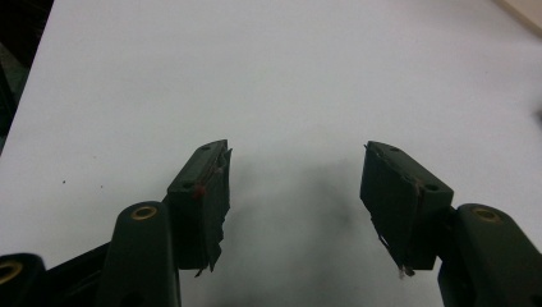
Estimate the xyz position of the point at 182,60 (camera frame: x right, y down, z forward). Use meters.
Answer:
(-0.057, -0.059, 0.177)

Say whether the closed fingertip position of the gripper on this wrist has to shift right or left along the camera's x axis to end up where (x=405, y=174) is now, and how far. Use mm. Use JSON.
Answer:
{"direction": "right", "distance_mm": 28}

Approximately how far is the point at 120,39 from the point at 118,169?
0.350 ft

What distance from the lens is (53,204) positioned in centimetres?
12.3

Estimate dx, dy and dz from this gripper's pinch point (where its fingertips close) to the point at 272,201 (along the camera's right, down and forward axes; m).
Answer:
(-0.009, 0.015, 0.016)

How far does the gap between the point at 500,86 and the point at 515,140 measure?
40 millimetres

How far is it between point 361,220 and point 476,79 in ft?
0.417

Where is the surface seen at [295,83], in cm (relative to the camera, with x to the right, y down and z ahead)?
(1.5, -4.2, 16.7)

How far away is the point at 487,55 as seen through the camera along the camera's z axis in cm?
18.6

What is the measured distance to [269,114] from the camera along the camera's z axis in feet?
0.503

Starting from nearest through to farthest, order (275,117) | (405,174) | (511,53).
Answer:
1. (405,174)
2. (275,117)
3. (511,53)

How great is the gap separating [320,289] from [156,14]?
0.696 feet

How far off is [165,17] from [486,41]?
23.2 centimetres

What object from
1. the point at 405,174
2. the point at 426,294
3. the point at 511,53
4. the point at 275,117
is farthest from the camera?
the point at 511,53

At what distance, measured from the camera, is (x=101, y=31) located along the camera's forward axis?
0.194 meters

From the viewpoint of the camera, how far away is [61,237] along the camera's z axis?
0.116 m

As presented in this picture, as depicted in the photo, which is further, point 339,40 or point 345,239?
point 339,40

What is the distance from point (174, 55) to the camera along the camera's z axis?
18.0cm

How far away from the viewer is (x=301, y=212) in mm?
127

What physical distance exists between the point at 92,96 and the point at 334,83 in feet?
0.465

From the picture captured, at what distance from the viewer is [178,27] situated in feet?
0.646

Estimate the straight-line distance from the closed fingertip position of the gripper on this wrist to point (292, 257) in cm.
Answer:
3.6

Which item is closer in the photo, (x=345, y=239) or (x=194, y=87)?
(x=345, y=239)

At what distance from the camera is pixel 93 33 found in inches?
7.58

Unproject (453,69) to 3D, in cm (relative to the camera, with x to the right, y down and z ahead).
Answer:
(11.8, -5.5, 17.9)

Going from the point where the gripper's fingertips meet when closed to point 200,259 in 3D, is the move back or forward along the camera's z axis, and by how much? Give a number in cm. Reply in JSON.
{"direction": "back", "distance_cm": 4.1}

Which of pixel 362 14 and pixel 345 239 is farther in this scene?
pixel 362 14
